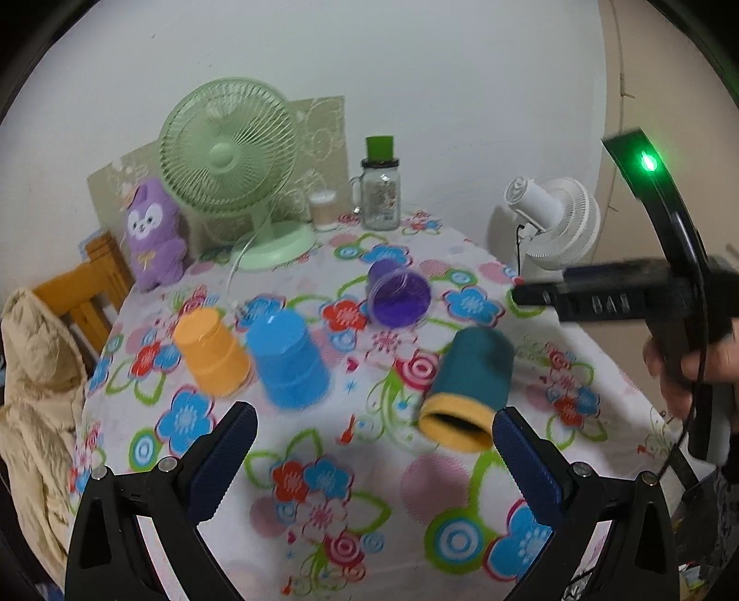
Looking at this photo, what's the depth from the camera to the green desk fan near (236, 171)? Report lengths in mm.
approximately 312 millimetres
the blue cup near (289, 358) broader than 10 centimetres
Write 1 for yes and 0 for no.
0
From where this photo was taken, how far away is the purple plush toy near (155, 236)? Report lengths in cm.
approximately 39.8 centimetres
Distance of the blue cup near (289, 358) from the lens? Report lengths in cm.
approximately 21.4 centimetres
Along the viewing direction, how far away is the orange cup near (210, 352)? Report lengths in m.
approximately 0.232 metres
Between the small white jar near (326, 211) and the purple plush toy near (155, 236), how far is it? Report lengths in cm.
approximately 34.6 centimetres
